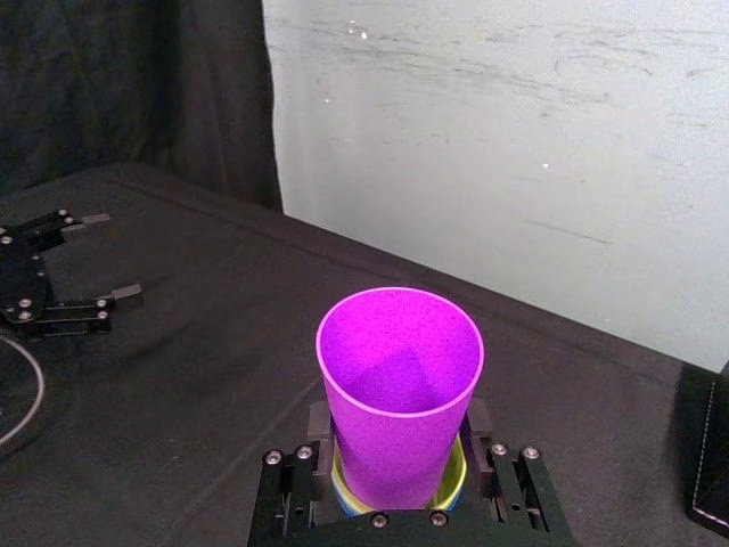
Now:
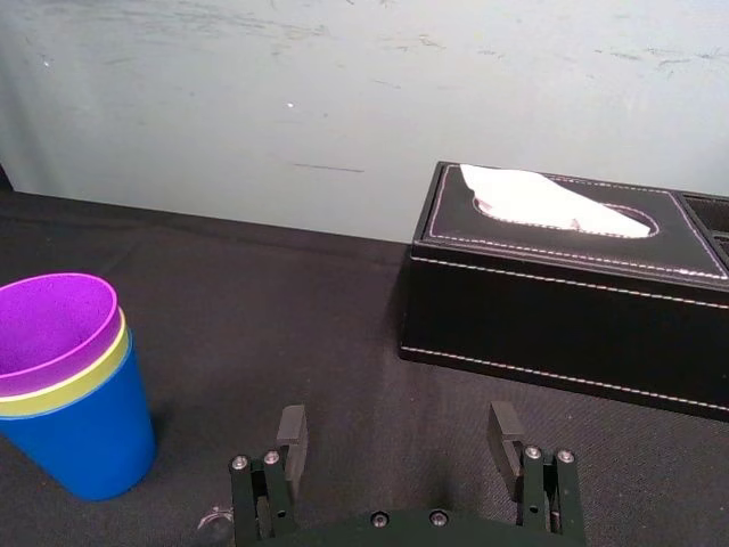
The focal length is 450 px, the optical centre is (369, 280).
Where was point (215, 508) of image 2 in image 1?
out of view
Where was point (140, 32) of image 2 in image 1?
[415, 82]
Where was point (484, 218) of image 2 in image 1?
out of view
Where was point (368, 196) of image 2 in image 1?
[607, 269]
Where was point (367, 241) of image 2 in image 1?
[633, 345]
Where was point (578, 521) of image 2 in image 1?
on the gripper
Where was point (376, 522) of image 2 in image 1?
on the gripper
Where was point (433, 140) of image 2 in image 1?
[709, 227]
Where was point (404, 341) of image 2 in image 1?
[701, 502]
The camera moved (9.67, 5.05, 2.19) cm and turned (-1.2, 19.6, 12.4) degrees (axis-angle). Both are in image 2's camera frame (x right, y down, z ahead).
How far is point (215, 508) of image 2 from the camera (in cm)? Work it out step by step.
In image 1: out of view, so can't triangulate
Estimated depth ≈ 22.5 cm
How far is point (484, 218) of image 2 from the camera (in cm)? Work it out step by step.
In image 1: out of view, so can't triangulate
Estimated depth ≈ 28.0 cm
